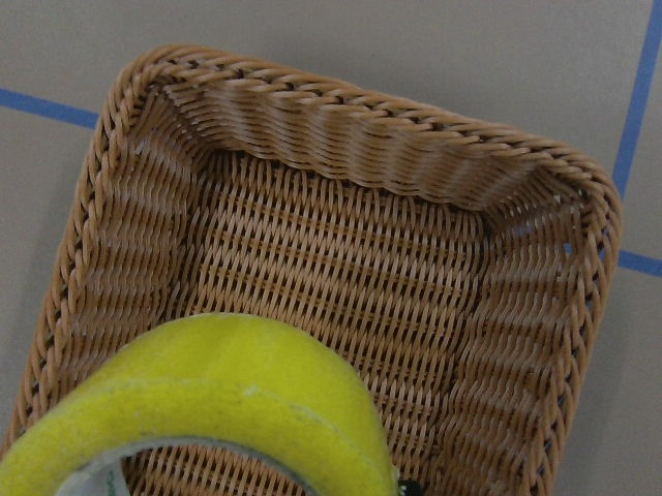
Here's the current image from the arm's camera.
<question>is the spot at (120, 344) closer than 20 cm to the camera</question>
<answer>No.</answer>
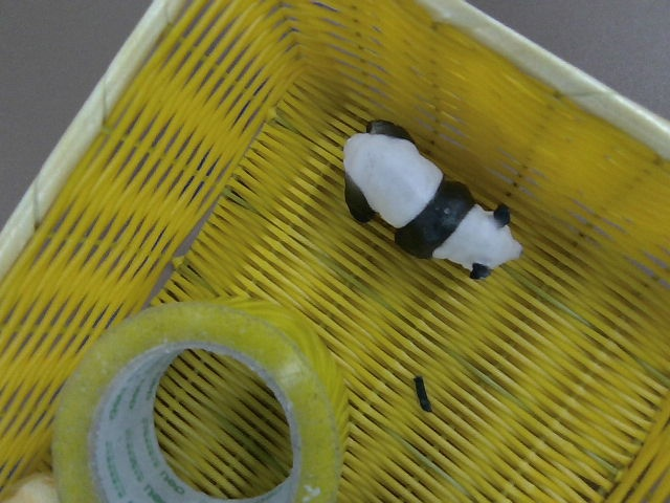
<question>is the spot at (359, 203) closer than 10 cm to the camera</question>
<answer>No.</answer>
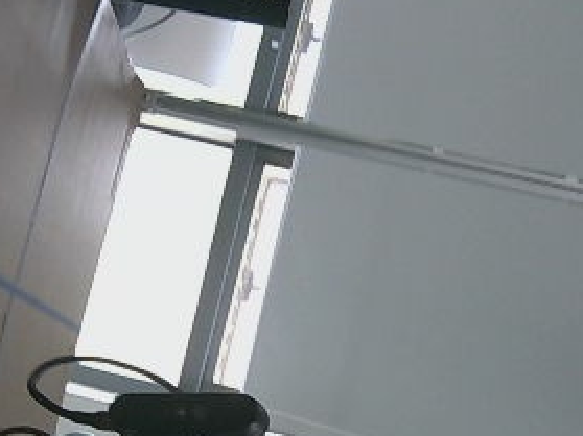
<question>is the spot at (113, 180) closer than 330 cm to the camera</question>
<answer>Yes.</answer>
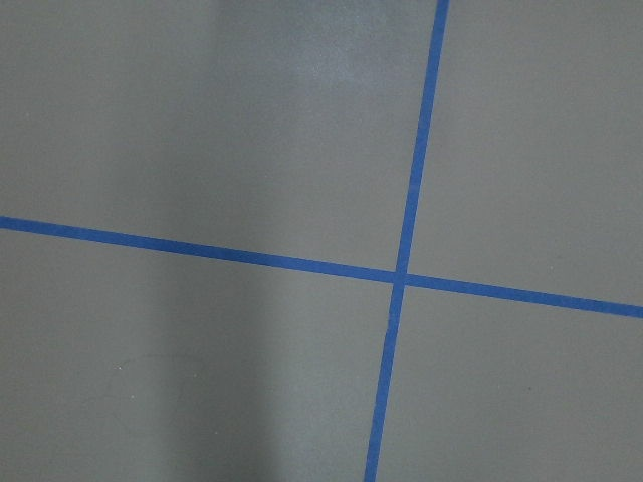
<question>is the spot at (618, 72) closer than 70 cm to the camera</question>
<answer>Yes.</answer>
